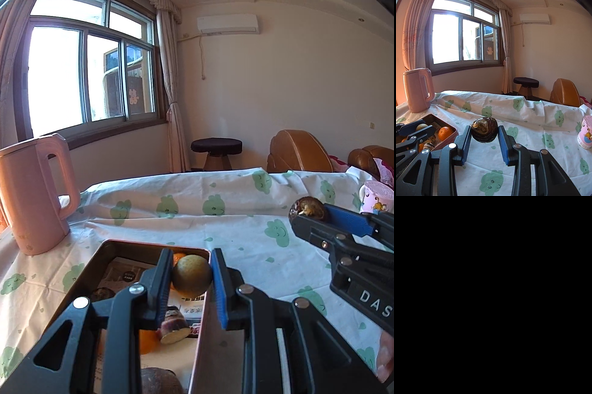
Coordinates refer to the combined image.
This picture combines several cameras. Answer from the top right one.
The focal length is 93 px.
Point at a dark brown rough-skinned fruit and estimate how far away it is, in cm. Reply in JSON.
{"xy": [484, 131], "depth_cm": 10.9}
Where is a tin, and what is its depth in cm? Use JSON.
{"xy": [450, 126], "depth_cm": 24.1}
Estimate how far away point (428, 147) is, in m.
0.179
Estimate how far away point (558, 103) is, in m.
0.960
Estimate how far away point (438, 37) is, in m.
0.968
